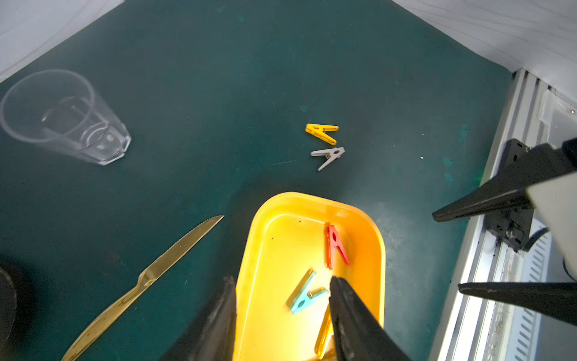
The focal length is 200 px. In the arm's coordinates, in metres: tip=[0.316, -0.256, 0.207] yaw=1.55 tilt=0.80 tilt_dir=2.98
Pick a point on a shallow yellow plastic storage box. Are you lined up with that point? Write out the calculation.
Shallow yellow plastic storage box: pixel (285, 250)
Going straight down, the gripper lands at: (265, 263)
Gap right in the picture ≈ 0.027 m
Gap up in the picture ≈ 0.017 m
Picture right, in the arm's axes = (cos(yaw), sin(yaw)) = (cos(1.55), sin(1.55)) = (0.021, 1.000)
Picture up, in the arm's axes = (-sin(yaw), cos(yaw)) = (-1.000, 0.021)
Move = gap right × picture right + gap up × picture up = 0.027 × (0.021, 1.000) + 0.017 × (-1.000, 0.021) = (-0.016, 0.027) m
Target = tip + move = (0.316, -0.256) + (-0.016, 0.027) = (0.300, -0.229) m
Length of the move = √((-0.016)² + 0.027²) = 0.031 m
Lined up (within 0.02 m)? 0.031 ≥ 0.02, so no
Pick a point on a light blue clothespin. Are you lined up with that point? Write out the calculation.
Light blue clothespin: pixel (303, 301)
Going straight down, the gripper lands at: (265, 263)
Gap right in the picture ≈ 0.051 m
Gap up in the picture ≈ -0.045 m
Picture right, in the arm's axes = (cos(yaw), sin(yaw)) = (cos(1.55), sin(1.55)) = (0.021, 1.000)
Picture up, in the arm's axes = (-sin(yaw), cos(yaw)) = (-1.000, 0.021)
Move = gap right × picture right + gap up × picture up = 0.051 × (0.021, 1.000) + (-0.045) × (-1.000, 0.021) = (0.046, 0.050) m
Target = tip + move = (0.316, -0.256) + (0.046, 0.050) = (0.362, -0.206) m
Length of the move = √(0.046² + 0.050²) = 0.068 m
Lined up (within 0.02 m)? 0.068 ≥ 0.02, so no
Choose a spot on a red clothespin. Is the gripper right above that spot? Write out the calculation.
Red clothespin: pixel (335, 245)
Going straight down, the gripper lands at: (265, 263)
Gap right in the picture ≈ 0.099 m
Gap up in the picture ≈ 0.022 m
Picture right, in the arm's axes = (cos(yaw), sin(yaw)) = (cos(1.55), sin(1.55)) = (0.021, 1.000)
Picture up, in the arm's axes = (-sin(yaw), cos(yaw)) = (-1.000, 0.021)
Move = gap right × picture right + gap up × picture up = 0.099 × (0.021, 1.000) + 0.022 × (-1.000, 0.021) = (-0.020, 0.099) m
Target = tip + move = (0.316, -0.256) + (-0.020, 0.099) = (0.296, -0.157) m
Length of the move = √((-0.020)² + 0.099²) = 0.101 m
Lined up (within 0.02 m)? 0.101 ≥ 0.02, so no
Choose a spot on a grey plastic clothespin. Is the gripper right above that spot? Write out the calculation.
Grey plastic clothespin: pixel (333, 153)
Going straight down, the gripper lands at: (265, 263)
Gap right in the picture ≈ 0.105 m
Gap up in the picture ≈ 0.155 m
Picture right, in the arm's axes = (cos(yaw), sin(yaw)) = (cos(1.55), sin(1.55)) = (0.021, 1.000)
Picture up, in the arm's axes = (-sin(yaw), cos(yaw)) = (-1.000, 0.021)
Move = gap right × picture right + gap up × picture up = 0.105 × (0.021, 1.000) + 0.155 × (-1.000, 0.021) = (-0.153, 0.108) m
Target = tip + move = (0.316, -0.256) + (-0.153, 0.108) = (0.163, -0.148) m
Length of the move = √((-0.153)² + 0.108²) = 0.187 m
Lined up (within 0.02 m)? 0.187 ≥ 0.02, so no
